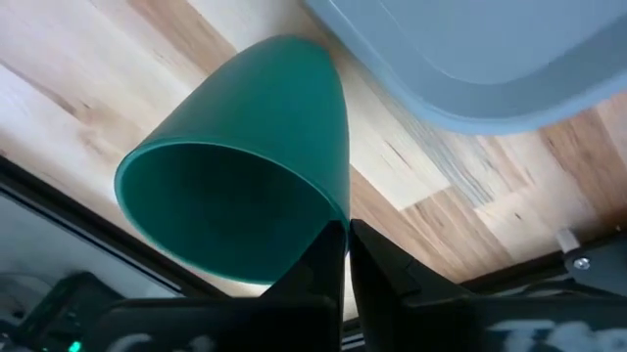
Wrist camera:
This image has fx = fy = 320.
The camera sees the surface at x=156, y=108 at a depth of 8.6 inches.
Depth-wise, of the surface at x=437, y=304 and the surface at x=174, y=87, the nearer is the surface at x=437, y=304.
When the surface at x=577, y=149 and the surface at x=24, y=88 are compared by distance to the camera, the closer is the surface at x=577, y=149.
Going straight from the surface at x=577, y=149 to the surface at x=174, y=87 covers 10.0 inches.
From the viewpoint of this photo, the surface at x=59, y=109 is 9.0 inches away.
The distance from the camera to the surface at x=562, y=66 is 6.2 inches.
